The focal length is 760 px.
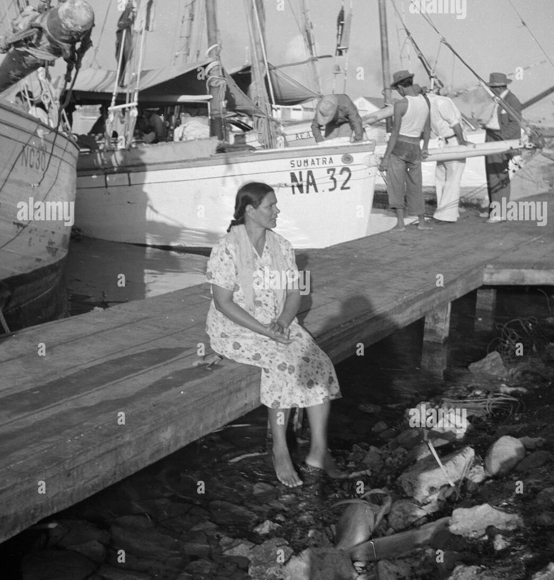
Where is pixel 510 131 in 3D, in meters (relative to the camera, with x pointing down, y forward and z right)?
(-2.25, 10.84, 3.32)

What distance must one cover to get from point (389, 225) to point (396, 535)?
49.7ft

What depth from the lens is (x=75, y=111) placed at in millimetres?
18668

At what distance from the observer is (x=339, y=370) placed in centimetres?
738

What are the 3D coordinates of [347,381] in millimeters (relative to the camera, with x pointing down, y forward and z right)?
(856, 7070, 660)

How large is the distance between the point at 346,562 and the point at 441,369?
4.32 meters

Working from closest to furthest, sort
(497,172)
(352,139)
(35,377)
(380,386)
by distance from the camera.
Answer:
1. (35,377)
2. (380,386)
3. (497,172)
4. (352,139)

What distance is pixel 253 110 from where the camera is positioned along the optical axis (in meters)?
15.3

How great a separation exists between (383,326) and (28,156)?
15.7 feet

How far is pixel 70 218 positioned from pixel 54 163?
139cm

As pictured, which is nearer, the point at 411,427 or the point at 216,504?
the point at 216,504

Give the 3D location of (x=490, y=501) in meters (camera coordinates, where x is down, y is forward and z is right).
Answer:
(1.09, 3.89, 1.10)

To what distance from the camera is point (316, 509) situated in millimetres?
4232

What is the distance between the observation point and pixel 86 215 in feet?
54.4

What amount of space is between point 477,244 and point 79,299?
5897 millimetres

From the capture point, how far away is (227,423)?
4.33m

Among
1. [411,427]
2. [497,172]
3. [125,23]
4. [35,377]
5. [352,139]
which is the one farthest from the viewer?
[125,23]

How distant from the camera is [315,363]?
426 centimetres

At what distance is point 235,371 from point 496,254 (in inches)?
202

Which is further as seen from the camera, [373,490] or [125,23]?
[125,23]

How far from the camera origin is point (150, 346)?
4.87 meters

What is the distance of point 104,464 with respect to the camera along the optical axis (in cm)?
342

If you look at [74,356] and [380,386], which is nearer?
[74,356]
